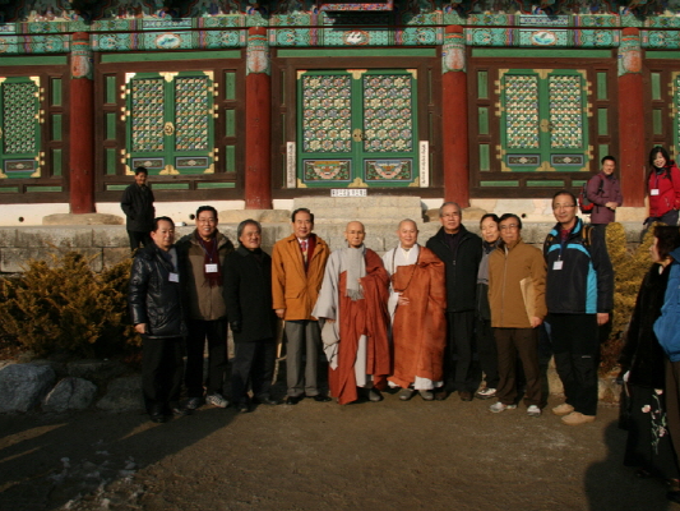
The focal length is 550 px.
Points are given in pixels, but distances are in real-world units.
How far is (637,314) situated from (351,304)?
227 cm

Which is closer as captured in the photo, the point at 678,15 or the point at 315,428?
the point at 315,428

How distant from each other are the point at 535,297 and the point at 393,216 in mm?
4459

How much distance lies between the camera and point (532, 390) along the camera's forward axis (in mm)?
4495

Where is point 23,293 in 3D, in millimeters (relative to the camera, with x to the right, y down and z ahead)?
(-3170, 377, 5615)

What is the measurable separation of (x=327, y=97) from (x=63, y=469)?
7902 mm

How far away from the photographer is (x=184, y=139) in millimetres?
10236

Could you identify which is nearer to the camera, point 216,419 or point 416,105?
point 216,419

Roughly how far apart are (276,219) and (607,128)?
20.7 feet

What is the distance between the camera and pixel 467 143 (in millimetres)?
9921

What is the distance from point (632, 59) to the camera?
9810 mm

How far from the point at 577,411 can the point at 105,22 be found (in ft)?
33.3

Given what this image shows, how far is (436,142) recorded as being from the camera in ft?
32.7

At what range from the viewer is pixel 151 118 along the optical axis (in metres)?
10.3

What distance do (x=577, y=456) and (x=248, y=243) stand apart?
3.05 meters

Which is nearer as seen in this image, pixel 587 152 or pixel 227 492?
pixel 227 492

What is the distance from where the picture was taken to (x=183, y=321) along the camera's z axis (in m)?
4.61

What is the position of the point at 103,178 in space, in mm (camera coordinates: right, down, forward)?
(-4357, -1427, 10304)

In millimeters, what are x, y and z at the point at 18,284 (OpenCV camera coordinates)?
(-3381, 302, 5894)

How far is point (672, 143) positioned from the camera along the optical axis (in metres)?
9.97

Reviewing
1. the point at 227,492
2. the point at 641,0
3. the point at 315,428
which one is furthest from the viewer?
the point at 641,0

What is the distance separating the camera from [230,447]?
3878 mm

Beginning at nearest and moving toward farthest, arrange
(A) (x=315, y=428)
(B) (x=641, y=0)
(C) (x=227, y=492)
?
(C) (x=227, y=492) < (A) (x=315, y=428) < (B) (x=641, y=0)
